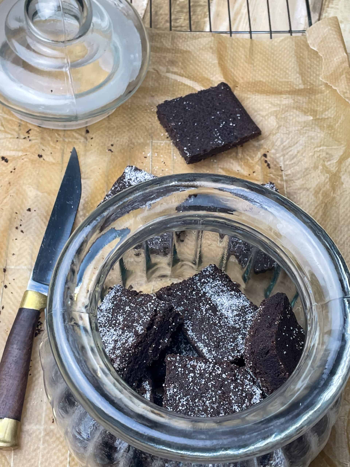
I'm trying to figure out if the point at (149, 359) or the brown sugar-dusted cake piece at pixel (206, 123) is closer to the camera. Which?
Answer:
The point at (149, 359) sits closer.
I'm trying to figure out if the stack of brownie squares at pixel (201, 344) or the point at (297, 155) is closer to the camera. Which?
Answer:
The stack of brownie squares at pixel (201, 344) sits closer.
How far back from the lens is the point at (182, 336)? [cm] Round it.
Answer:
About 46 cm.
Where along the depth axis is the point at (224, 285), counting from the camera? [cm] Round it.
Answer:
Somewhere near 45 cm.
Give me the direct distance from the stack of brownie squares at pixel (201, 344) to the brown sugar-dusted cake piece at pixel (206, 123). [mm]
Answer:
~178 mm
